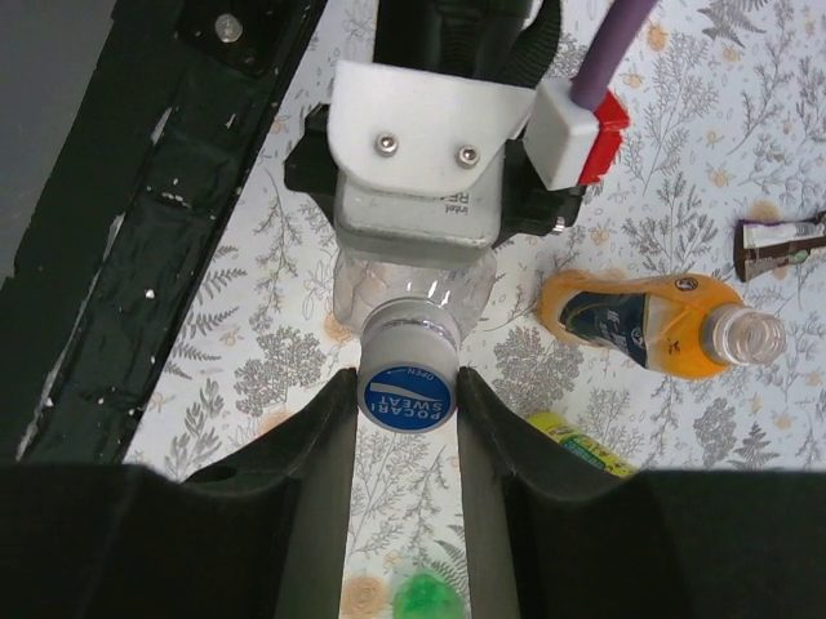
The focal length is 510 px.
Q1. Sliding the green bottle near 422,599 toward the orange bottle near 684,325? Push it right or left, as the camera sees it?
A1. right

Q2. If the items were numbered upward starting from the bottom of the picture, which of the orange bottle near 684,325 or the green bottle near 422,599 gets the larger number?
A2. the orange bottle

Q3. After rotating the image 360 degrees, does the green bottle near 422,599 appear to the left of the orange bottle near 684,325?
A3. yes

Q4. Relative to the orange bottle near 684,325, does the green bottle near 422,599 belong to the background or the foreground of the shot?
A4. the background

